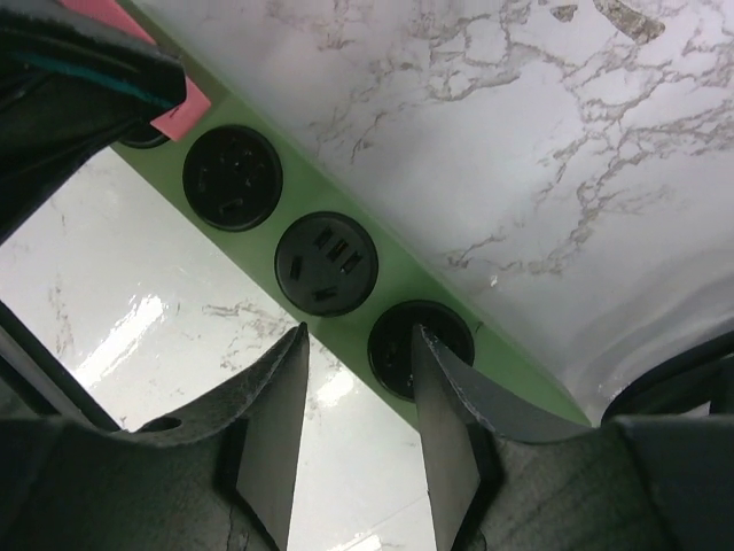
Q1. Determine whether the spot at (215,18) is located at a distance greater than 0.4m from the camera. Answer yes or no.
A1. No

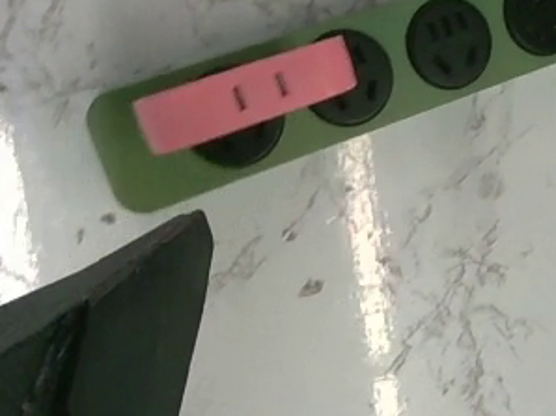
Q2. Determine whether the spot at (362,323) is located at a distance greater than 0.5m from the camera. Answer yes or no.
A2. No

